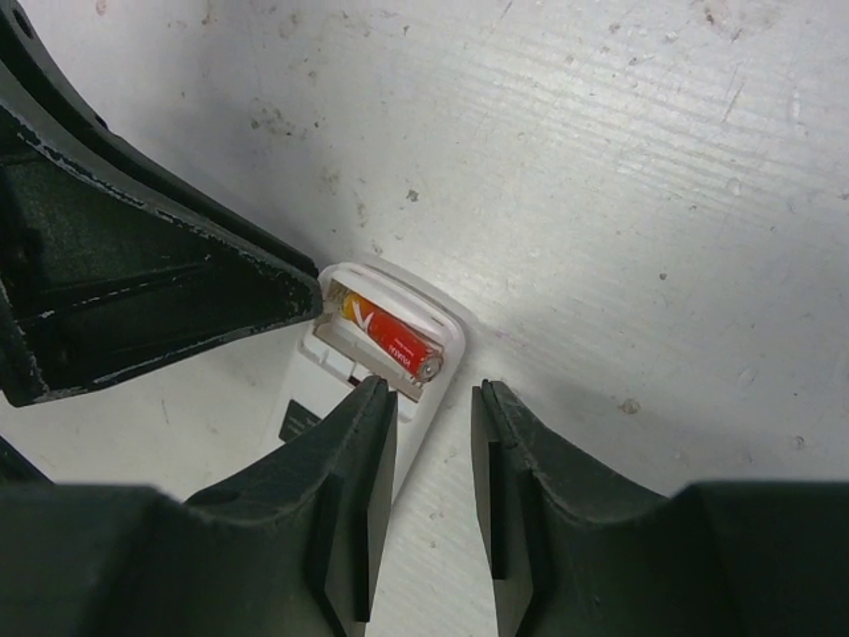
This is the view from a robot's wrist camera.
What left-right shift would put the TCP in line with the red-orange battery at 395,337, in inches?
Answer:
Left: 0.5 inches.
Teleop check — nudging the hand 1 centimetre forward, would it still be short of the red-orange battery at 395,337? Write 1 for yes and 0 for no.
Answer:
1
